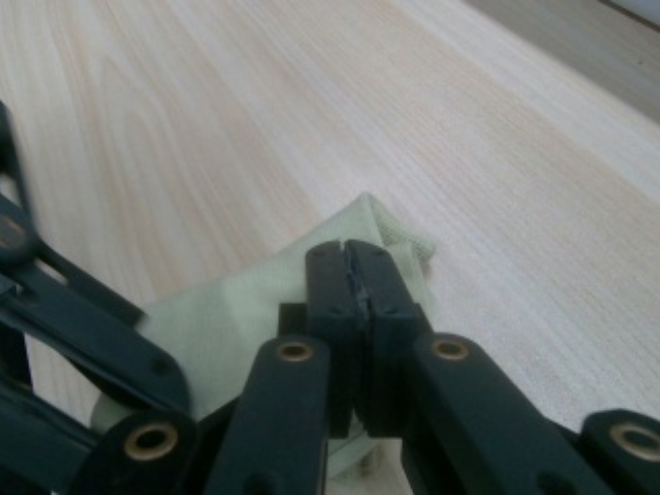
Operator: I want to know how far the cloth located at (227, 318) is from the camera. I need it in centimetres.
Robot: 10.6 centimetres
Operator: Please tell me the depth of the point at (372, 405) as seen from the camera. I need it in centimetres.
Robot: 7.8 centimetres
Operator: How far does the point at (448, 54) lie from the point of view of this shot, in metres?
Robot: 0.176 metres
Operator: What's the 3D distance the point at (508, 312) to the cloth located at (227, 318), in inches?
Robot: 3.0 inches
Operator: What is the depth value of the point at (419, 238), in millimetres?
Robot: 139 millimetres
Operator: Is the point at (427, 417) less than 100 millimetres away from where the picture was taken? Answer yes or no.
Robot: Yes
